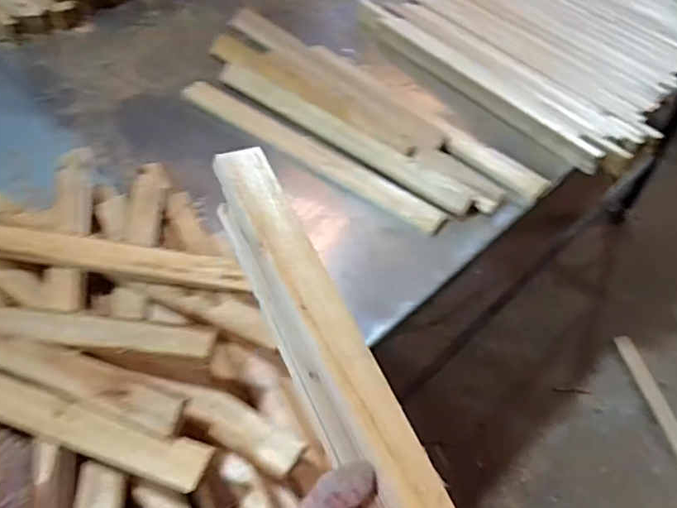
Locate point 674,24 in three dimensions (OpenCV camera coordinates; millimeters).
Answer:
(647, -442, 1067)

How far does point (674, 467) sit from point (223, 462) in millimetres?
1138

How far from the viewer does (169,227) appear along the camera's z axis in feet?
2.576

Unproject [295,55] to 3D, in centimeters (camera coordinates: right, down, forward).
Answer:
(-7.2, -33.6, 98.1)

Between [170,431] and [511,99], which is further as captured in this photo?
[511,99]

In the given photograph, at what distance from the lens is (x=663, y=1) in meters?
1.131

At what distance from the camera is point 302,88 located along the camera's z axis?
0.939m

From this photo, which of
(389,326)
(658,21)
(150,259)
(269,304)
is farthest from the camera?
(658,21)

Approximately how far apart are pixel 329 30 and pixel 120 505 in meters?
0.864

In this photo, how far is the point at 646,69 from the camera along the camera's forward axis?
98.5cm

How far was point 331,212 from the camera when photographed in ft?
2.767

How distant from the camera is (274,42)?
39.88 inches

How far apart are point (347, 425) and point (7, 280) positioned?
51.8 centimetres

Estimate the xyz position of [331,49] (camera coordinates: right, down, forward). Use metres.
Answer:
(-0.011, -0.380, 1.073)

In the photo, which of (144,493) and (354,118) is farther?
(354,118)

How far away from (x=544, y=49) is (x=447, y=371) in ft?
2.393

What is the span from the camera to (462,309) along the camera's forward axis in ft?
4.682

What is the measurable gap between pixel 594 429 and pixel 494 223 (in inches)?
31.16

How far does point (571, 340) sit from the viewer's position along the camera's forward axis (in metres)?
1.448

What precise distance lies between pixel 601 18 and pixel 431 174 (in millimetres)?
570

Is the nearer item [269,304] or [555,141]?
[269,304]

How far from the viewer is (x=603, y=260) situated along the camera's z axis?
1.485 meters

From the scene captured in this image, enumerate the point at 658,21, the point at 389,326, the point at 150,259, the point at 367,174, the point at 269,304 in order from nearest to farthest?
the point at 269,304 → the point at 150,259 → the point at 389,326 → the point at 367,174 → the point at 658,21
